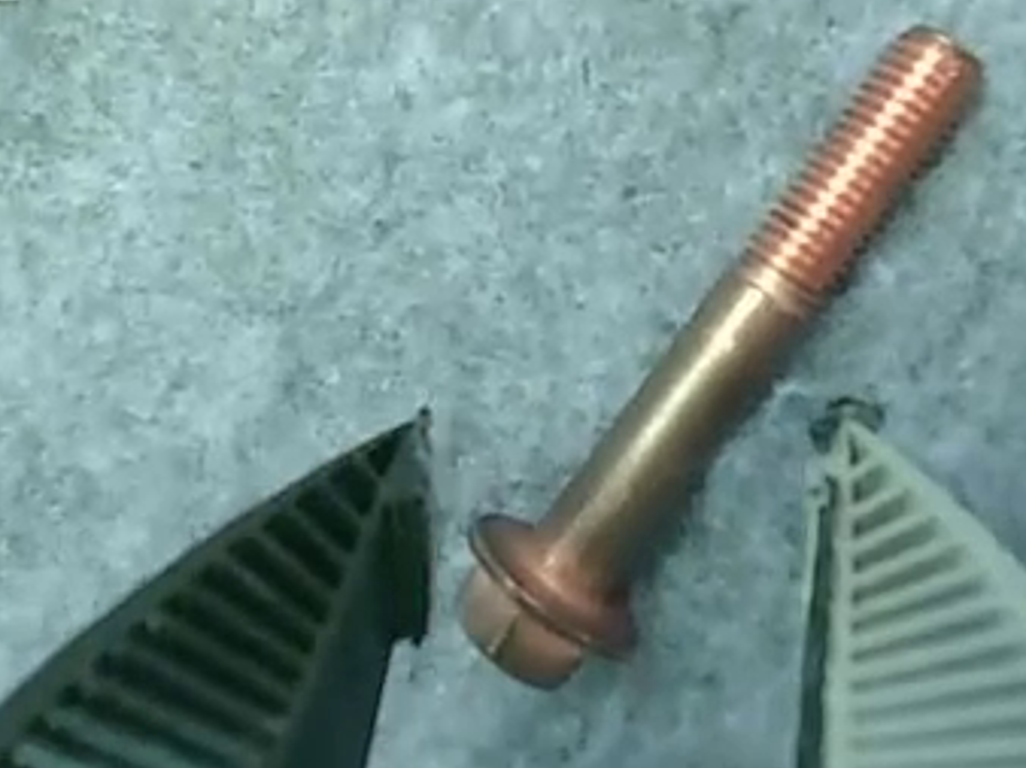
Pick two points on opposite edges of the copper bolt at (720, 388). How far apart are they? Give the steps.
Physical size: about 7.4 cm
Edge pixels: (490, 656), (976, 93)
Size in the image = sqrt((976 - 490)^2 + (656 - 93)^2) = 744 px
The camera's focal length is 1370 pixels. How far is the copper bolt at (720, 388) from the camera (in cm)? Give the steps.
Distance from the camera = focal length * physical size / size in the image = 1370 * 7.4 / 744 = 13.6 cm
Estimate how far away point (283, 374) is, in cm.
15.4
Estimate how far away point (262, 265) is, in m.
0.154
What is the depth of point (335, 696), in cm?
10.2
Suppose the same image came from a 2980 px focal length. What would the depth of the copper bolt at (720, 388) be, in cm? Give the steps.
Distance from the camera = focal length * physical size / size in the image = 2980 * 7.4 / 744 = 29.6 cm
